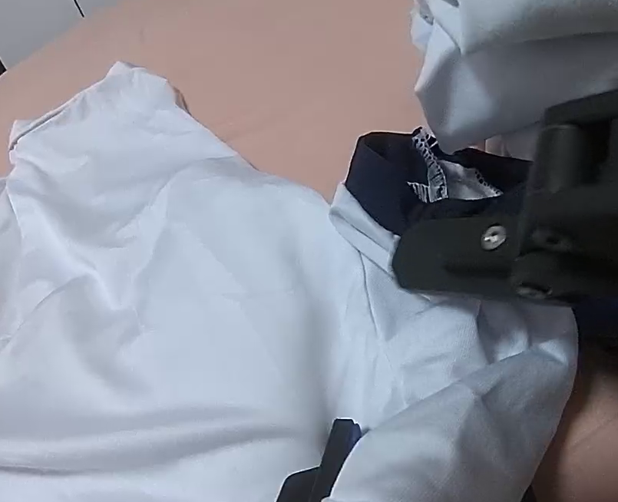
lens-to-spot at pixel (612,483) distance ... 9 centimeters
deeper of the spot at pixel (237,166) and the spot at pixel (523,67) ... the spot at pixel (237,166)
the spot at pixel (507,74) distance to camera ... 11 centimeters
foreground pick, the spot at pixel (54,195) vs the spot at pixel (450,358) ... the spot at pixel (450,358)
